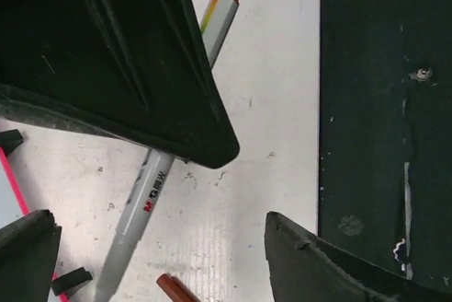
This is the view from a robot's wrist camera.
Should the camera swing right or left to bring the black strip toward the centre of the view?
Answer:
right
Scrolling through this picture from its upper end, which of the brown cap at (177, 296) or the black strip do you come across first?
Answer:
the black strip
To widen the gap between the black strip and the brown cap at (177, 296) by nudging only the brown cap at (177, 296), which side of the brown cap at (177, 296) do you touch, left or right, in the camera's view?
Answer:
right
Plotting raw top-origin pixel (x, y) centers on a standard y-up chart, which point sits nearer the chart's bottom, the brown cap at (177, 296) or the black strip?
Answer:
the black strip
